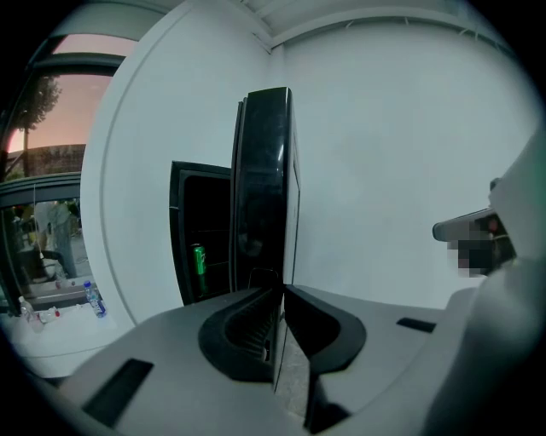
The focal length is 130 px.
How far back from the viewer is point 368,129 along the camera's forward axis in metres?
0.556

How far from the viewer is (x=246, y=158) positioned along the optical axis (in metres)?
0.099

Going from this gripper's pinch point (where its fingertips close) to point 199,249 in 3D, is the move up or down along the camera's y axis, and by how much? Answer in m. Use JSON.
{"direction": "down", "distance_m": 0.064}

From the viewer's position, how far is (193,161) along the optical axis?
554 mm

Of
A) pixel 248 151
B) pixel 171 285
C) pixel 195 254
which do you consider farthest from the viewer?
pixel 171 285

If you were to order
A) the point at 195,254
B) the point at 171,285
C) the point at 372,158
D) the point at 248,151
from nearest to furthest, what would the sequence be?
the point at 248,151 < the point at 195,254 < the point at 171,285 < the point at 372,158

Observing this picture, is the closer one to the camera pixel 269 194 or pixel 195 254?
pixel 269 194

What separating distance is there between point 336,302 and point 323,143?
863 millimetres

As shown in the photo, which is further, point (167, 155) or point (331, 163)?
point (331, 163)

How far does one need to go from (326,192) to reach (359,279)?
1.813 ft

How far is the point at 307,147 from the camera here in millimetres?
757

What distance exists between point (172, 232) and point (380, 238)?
86.5 centimetres

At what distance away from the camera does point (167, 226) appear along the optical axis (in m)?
0.495

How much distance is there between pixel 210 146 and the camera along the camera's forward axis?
60.9 centimetres

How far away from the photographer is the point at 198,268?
0.442 metres

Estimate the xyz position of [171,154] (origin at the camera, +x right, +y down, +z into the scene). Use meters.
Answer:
(-0.485, -0.302, 0.466)

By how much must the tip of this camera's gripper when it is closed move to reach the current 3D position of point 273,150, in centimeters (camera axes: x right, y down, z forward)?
(-0.9, -10.9, -1.3)

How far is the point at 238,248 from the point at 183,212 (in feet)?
0.810

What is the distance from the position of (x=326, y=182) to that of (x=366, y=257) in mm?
486

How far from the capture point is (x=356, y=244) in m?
0.640

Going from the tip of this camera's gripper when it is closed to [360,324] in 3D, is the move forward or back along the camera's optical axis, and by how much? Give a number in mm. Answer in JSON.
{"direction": "back", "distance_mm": 69}

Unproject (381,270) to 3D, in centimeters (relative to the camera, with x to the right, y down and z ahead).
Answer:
(58.7, 28.4, 56.2)

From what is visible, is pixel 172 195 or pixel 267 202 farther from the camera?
pixel 172 195

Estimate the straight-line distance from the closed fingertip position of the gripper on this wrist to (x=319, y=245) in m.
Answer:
0.696

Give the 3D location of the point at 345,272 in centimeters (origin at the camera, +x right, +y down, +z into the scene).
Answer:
(40.9, 31.2, 67.0)

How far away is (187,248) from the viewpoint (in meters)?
0.280

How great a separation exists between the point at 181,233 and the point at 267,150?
0.288m
